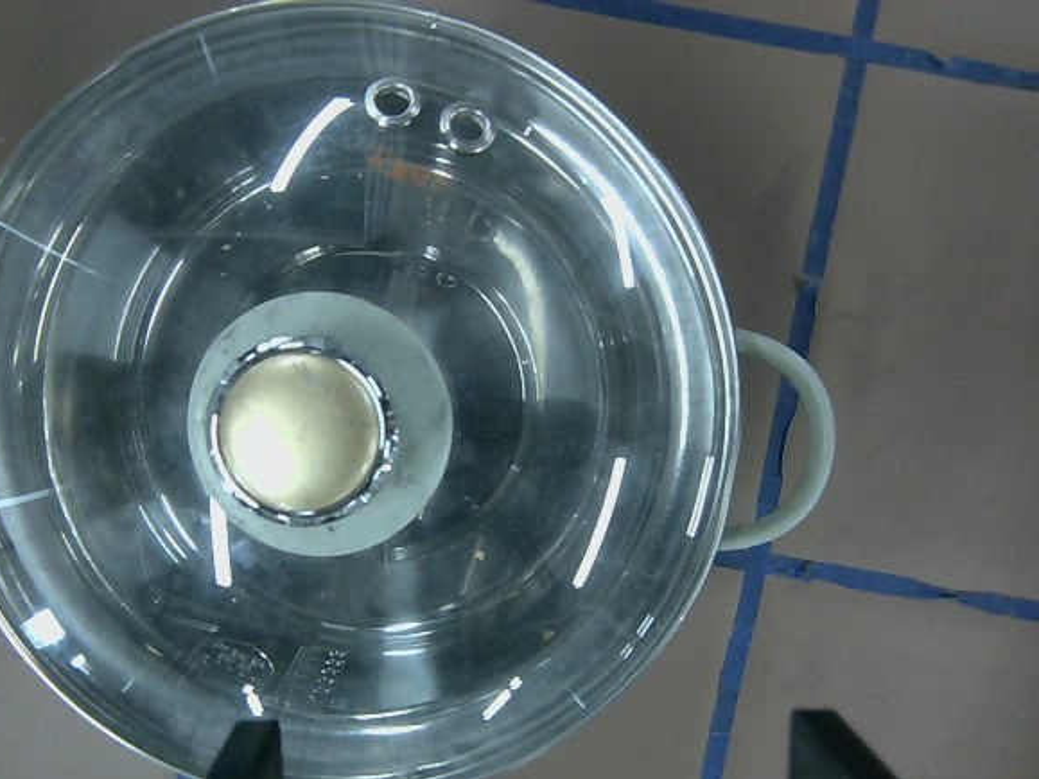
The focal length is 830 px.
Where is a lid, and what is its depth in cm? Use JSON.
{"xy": [334, 381], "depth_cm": 19.1}
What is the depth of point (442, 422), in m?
0.219
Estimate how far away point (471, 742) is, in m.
0.258
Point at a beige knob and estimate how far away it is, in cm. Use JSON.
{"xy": [298, 420], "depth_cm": 19.0}
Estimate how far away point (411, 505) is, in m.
0.217
